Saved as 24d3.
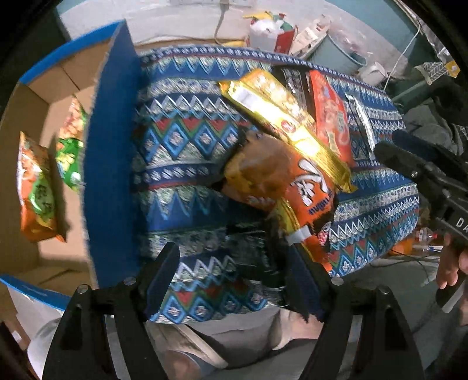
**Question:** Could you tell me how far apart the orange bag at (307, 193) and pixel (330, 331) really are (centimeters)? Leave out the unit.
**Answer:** 13.1

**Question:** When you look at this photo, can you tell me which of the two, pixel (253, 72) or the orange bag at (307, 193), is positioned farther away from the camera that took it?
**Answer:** pixel (253, 72)

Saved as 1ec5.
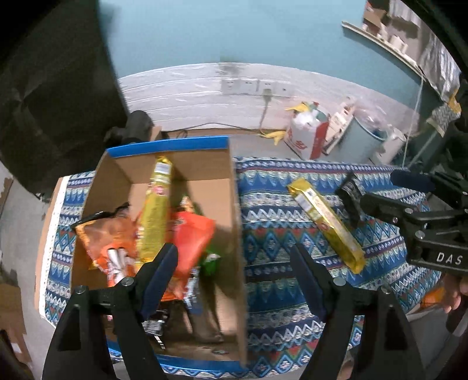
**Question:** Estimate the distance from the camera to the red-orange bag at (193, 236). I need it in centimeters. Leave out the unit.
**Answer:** 19.2

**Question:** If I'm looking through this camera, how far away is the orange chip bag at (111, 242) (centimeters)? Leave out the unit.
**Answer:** 17.6

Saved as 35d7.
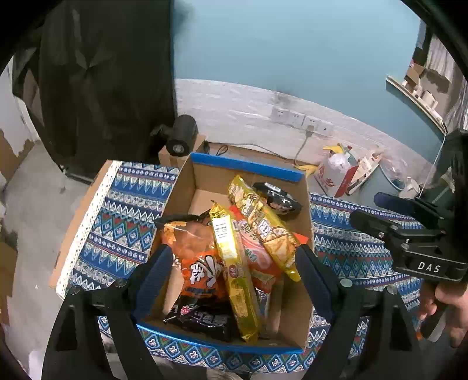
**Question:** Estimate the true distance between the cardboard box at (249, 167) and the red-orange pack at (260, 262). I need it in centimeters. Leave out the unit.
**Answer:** 17.3

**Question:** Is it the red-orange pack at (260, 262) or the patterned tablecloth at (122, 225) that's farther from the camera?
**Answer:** patterned tablecloth

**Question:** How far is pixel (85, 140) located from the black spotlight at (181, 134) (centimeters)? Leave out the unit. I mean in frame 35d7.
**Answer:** 44.3

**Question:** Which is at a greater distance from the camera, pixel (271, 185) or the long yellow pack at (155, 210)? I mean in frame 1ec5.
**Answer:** pixel (271, 185)

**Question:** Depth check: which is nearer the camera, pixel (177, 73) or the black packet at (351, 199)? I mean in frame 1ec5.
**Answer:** black packet at (351, 199)

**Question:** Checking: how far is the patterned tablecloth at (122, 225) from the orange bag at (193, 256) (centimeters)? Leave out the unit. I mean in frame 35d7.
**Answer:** 23.1

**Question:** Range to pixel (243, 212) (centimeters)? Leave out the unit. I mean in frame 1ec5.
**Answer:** 31.2

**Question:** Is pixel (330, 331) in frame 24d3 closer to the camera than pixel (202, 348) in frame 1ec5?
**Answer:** Yes.

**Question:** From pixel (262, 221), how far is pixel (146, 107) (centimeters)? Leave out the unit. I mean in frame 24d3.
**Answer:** 21.3

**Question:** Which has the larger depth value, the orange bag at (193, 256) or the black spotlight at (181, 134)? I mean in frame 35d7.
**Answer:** black spotlight

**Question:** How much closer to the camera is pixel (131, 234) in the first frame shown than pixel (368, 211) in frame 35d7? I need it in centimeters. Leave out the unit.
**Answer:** 23.9

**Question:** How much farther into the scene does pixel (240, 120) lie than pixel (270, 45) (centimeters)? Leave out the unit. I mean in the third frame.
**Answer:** 34.6

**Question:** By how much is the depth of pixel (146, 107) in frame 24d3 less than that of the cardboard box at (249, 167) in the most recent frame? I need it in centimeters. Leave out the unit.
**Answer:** 13.5

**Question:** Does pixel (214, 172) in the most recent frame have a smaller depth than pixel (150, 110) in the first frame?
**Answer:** No.

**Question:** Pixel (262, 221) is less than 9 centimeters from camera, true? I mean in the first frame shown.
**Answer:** No.

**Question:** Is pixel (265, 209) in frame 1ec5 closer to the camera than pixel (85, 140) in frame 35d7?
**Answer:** Yes.

